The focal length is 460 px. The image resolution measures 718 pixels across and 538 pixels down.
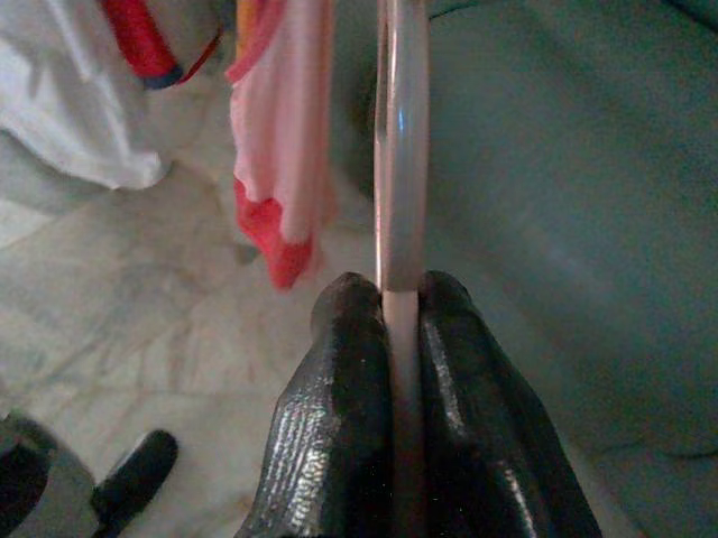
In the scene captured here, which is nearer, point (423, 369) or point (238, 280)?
point (423, 369)

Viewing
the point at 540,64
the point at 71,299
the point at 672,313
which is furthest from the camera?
the point at 71,299

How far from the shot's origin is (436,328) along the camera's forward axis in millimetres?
71

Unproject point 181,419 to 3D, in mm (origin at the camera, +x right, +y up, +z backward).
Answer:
(-264, -232, -670)

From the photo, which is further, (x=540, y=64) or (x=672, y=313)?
(x=540, y=64)

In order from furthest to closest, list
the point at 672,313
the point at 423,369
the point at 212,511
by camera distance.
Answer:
the point at 212,511
the point at 672,313
the point at 423,369

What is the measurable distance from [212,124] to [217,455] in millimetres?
648

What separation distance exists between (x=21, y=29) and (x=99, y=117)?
21.4 cm

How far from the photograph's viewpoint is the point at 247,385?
27.82 inches

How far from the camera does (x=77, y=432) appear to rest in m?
0.646

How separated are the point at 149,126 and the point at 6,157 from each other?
28.1 cm

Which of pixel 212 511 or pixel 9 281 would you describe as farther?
pixel 9 281

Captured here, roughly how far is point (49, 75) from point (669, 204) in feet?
2.478

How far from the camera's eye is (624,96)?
0.491 metres

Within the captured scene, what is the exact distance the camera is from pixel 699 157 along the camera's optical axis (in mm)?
458

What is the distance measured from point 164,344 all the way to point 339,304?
2.377ft

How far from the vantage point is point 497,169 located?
0.435m

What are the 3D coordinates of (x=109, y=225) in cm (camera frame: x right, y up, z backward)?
(-44.9, 6.9, -81.0)

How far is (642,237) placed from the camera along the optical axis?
1.247 feet

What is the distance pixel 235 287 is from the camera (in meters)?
0.785

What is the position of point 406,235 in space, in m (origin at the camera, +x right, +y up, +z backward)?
(0.008, 0.005, -0.077)

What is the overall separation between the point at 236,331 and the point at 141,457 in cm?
22.4

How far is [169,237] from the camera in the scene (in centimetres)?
81.7
